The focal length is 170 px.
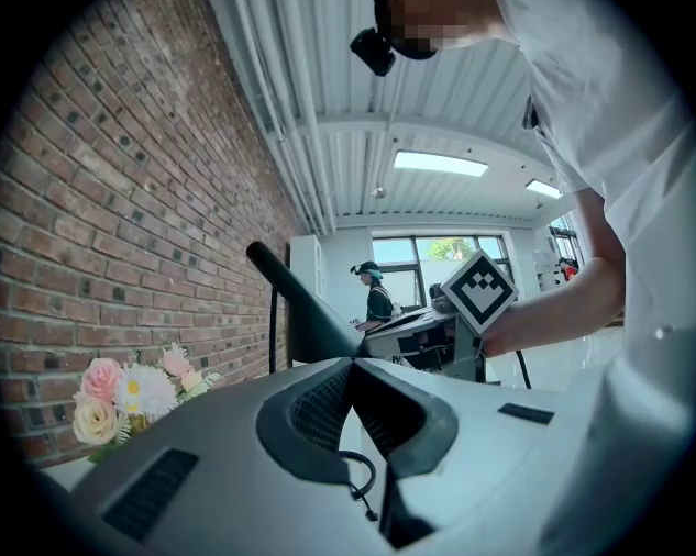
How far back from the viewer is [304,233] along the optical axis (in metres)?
2.480

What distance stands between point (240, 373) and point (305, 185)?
6.648 feet

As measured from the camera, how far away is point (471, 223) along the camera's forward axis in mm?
3101

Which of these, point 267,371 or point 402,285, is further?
point 402,285

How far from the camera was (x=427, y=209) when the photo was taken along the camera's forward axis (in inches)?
118.62

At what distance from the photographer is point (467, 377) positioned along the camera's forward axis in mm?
160

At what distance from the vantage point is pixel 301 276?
5.115 feet

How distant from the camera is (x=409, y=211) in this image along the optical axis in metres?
3.097

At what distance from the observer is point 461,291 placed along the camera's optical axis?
0.492 ft

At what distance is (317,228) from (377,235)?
130.8 centimetres

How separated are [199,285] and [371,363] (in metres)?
0.788

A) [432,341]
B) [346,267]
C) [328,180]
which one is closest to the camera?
[432,341]

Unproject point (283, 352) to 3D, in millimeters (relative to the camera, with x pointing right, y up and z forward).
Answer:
(-578, -664, 1355)

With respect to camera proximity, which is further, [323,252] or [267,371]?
[323,252]

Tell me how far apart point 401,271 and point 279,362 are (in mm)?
2785

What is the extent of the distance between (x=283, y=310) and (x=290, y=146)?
1.544m

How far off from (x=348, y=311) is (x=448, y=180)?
2735 millimetres

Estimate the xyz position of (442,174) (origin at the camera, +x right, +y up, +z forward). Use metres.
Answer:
(1.423, 1.565, 2.053)

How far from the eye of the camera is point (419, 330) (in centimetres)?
17.7

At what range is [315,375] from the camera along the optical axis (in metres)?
0.082

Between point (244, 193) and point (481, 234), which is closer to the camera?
point (244, 193)

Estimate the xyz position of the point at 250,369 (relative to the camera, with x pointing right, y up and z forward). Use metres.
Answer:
(-0.589, -0.555, 0.843)

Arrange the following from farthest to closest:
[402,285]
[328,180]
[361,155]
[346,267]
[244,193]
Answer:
1. [402,285]
2. [346,267]
3. [328,180]
4. [361,155]
5. [244,193]
